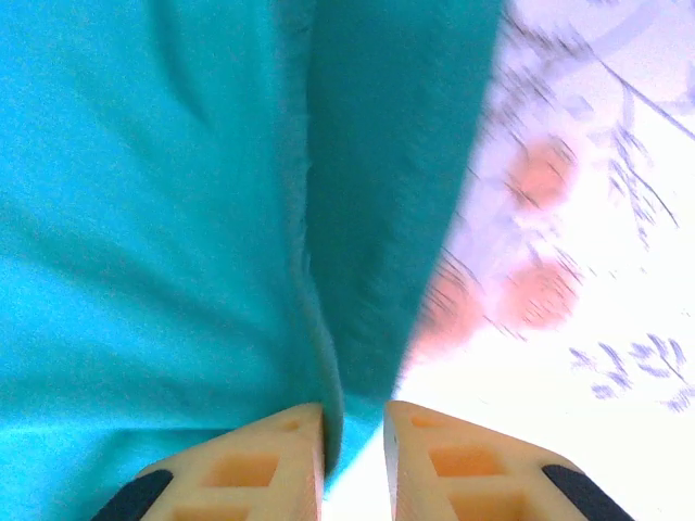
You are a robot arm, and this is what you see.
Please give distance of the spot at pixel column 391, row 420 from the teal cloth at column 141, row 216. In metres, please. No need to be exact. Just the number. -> 0.07
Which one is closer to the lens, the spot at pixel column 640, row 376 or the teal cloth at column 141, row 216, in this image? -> teal cloth at column 141, row 216
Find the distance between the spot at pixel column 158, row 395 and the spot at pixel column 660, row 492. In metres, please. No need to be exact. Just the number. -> 0.18
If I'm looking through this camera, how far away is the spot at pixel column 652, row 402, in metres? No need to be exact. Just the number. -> 0.15
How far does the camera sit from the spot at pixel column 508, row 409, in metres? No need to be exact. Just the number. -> 0.13
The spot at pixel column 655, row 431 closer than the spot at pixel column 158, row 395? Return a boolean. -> false
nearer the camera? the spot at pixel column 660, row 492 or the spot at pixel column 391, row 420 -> spot at pixel column 391, row 420
